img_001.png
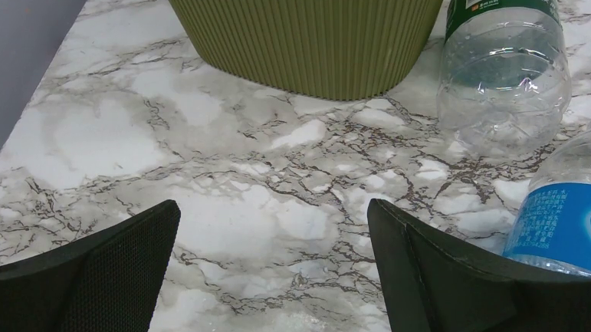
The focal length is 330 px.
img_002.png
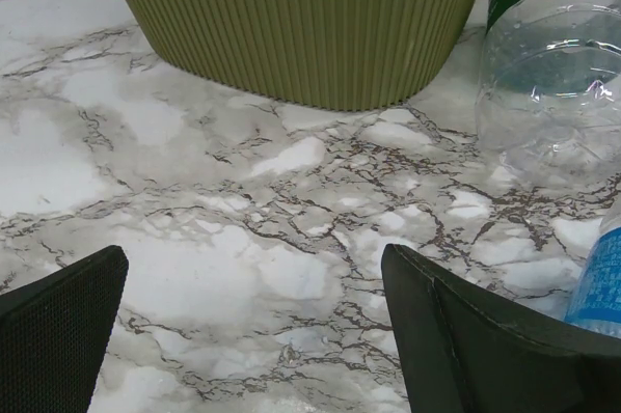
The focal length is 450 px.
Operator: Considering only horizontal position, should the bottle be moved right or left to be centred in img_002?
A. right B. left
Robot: B
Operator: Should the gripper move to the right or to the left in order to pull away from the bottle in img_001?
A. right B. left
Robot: B
